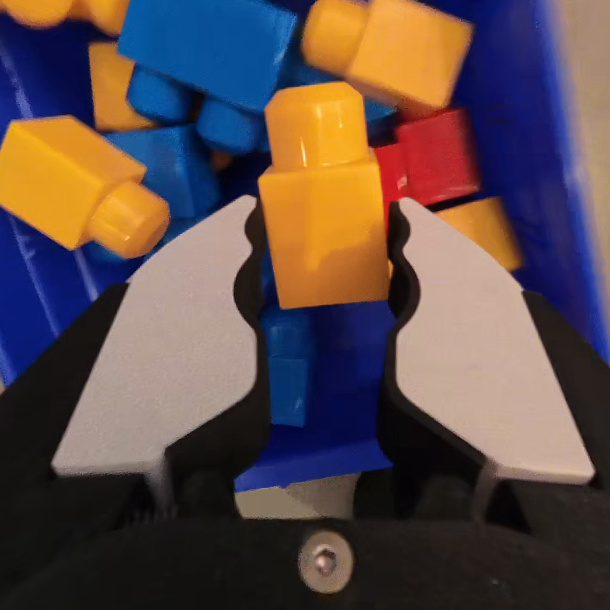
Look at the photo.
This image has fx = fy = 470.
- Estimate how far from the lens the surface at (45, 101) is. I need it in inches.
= 8.4
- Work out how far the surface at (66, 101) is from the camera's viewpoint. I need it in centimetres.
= 22.3
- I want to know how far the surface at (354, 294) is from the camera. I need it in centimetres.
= 13.1
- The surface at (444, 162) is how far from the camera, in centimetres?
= 19.8
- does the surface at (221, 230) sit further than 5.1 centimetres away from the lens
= yes
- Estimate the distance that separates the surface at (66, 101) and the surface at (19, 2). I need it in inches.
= 3.0
